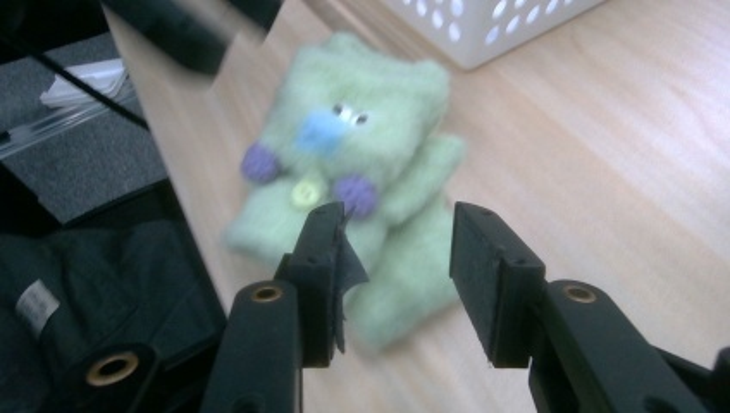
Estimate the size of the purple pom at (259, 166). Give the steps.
Physical size ≈ 1.4 cm
Edges: (250, 180), (270, 151)
Size in pixels = √((270 - 250)² + (180 - 151)²) = 35 px
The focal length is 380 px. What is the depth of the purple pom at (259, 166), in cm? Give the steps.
Distance = focal length · physical size / size in pixels = 380 · 1.4 / 35 = 15.2 cm
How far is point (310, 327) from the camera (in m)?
0.072
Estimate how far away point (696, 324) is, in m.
0.145
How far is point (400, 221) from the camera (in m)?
0.150
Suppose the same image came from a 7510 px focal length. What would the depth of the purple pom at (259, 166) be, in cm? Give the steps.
Distance = focal length · physical size / size in pixels = 7510 · 1.4 / 35 = 300.4 cm
